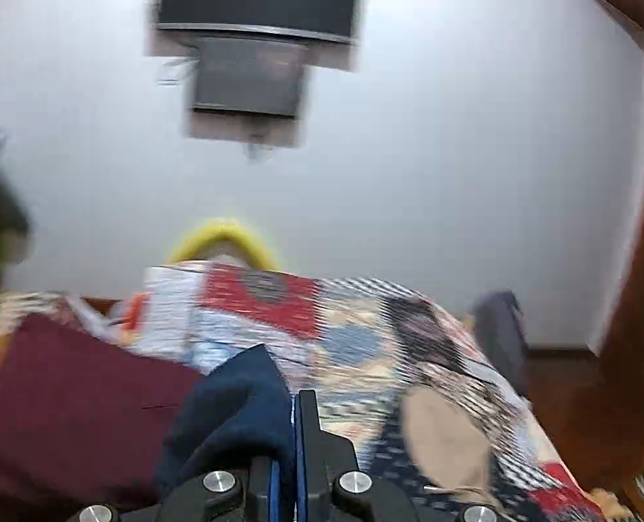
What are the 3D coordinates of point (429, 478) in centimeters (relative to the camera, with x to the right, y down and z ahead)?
(12.9, 24.5, 40.0)

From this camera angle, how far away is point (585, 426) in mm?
1418

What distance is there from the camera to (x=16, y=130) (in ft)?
3.992

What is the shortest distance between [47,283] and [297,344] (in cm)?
135.1

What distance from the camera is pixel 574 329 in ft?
6.388

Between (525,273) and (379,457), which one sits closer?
(379,457)

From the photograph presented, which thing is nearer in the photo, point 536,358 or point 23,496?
point 23,496

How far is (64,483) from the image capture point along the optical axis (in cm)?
18.2

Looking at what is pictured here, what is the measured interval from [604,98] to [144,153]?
2.147m

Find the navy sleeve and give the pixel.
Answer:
(233, 411)

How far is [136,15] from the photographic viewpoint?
118.0cm

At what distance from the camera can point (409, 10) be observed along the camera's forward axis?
52.01 inches

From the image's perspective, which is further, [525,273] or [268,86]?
[525,273]

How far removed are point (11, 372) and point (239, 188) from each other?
1.269 meters

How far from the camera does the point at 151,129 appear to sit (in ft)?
4.380

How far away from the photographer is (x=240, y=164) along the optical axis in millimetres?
1434

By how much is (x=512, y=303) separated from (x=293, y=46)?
1.359 m

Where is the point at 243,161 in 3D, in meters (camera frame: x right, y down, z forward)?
(-0.282, -0.372, 1.433)
